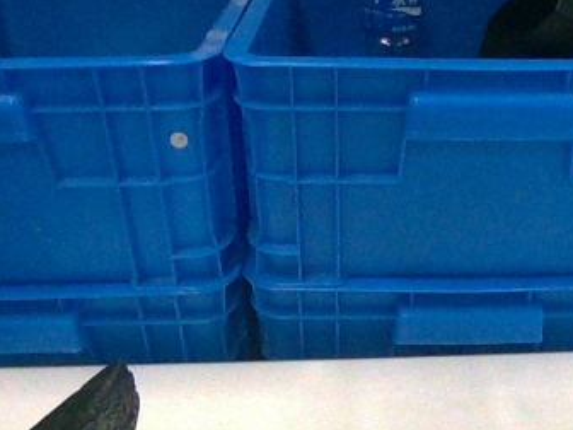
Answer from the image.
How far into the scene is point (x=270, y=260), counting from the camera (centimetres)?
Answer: 47.2 cm.
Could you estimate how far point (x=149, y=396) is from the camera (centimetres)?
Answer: 46.1 cm.
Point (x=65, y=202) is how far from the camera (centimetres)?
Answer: 44.9 cm.
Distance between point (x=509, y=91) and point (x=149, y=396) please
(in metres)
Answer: 0.299 m.
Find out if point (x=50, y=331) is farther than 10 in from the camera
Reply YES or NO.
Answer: YES.
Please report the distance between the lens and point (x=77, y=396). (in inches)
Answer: 3.7 in.
